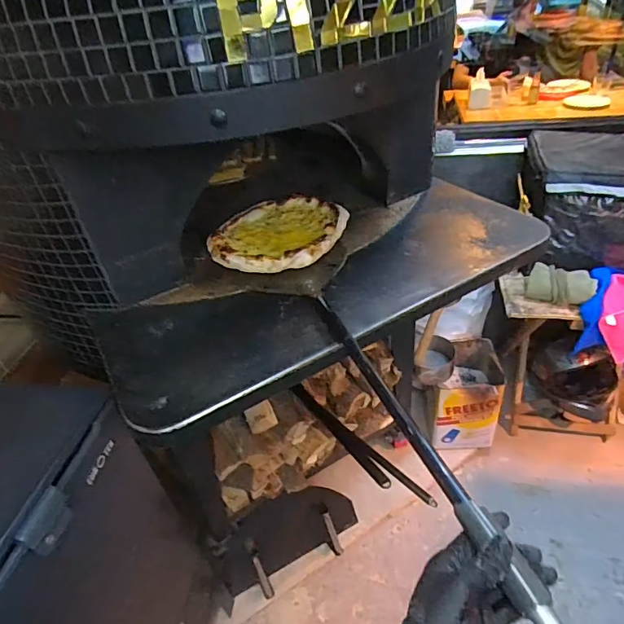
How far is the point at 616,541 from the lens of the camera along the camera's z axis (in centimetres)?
151.0

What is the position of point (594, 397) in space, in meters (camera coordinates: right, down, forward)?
(0.980, 0.298, 1.567)

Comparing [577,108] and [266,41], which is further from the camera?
[577,108]

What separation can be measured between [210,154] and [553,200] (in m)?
1.05

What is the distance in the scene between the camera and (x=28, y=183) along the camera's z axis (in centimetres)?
67.7

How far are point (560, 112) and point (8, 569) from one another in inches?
104.13

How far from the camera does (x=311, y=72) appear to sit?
519mm

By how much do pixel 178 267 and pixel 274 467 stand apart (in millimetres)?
753

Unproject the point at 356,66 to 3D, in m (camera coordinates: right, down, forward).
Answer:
(0.053, -0.292, 0.538)

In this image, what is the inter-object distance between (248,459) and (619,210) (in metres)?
1.26

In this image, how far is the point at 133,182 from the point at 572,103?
7.498 feet

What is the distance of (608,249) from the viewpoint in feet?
4.54

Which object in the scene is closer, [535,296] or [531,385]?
[535,296]

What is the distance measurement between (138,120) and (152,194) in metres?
0.22

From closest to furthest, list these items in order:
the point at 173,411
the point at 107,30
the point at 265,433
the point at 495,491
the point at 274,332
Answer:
the point at 107,30
the point at 173,411
the point at 274,332
the point at 265,433
the point at 495,491

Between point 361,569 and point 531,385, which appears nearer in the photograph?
point 361,569

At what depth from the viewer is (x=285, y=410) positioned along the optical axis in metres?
1.28

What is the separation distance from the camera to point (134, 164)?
703 mm

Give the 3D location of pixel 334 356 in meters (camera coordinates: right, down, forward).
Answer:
(0.032, 0.064, 0.654)

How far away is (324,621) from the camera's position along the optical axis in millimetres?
1342

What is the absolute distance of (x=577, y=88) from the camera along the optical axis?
7.598 feet

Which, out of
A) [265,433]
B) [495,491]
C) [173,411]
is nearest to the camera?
[173,411]

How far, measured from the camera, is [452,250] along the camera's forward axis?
2.720 ft
